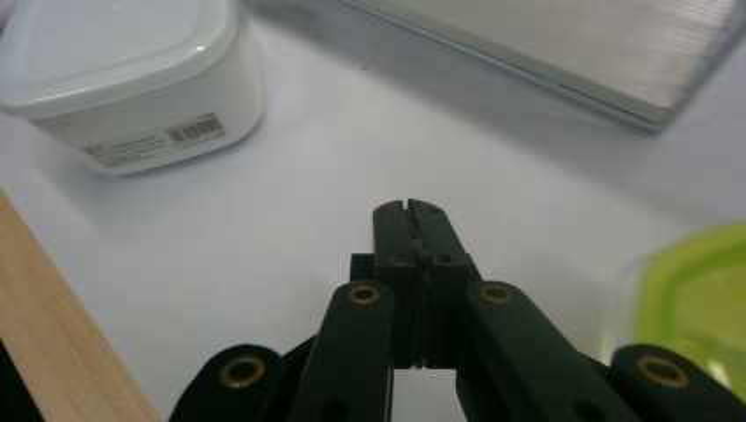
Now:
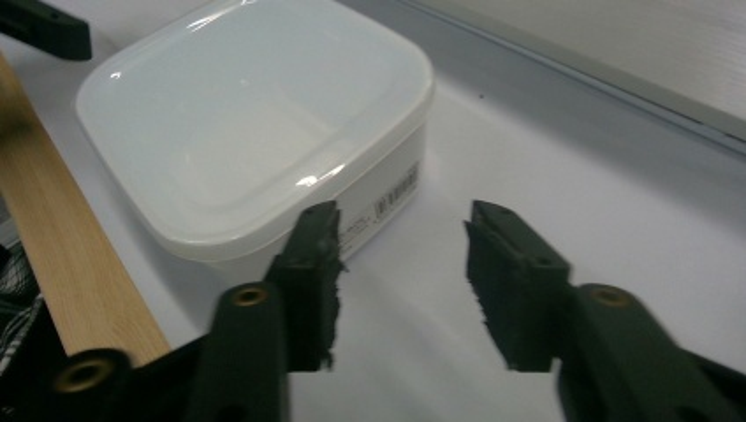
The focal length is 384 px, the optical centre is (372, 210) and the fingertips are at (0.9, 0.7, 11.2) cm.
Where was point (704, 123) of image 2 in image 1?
[544, 77]
